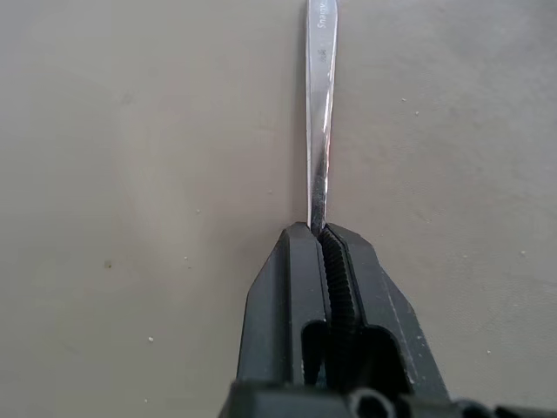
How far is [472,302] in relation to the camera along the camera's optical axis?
0.101 m

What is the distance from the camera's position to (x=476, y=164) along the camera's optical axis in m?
0.110

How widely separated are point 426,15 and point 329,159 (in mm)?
63

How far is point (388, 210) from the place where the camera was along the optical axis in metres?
0.106

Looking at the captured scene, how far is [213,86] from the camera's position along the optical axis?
0.367ft

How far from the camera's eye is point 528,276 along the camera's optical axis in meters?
0.102

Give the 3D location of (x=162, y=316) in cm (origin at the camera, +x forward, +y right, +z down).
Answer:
(9.9, -3.4, 3.1)

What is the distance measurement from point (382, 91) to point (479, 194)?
1.78 inches

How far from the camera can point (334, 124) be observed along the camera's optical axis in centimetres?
11.0

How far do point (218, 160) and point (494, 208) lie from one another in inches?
3.45

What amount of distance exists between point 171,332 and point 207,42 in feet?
0.305

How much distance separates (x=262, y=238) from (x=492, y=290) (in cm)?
7.0

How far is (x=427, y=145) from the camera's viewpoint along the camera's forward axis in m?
0.111

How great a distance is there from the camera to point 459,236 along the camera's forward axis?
0.105 m

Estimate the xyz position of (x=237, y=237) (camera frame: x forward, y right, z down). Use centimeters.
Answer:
(10.4, -1.3, 0.8)

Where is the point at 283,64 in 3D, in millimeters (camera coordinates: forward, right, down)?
(113, 1, -48)

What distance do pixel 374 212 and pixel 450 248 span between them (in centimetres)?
2.5

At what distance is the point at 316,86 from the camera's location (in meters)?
0.111
